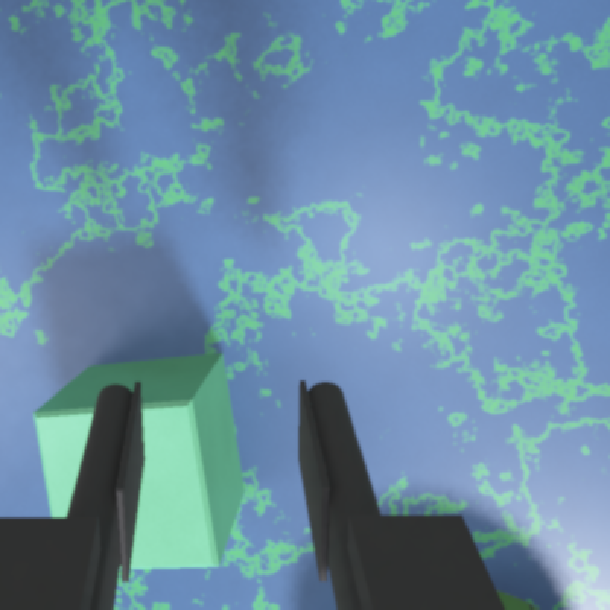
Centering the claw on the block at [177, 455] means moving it 0.5 in left and 0.8 in down.
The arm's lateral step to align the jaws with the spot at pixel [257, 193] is 0.5 in right.
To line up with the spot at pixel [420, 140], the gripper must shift right.
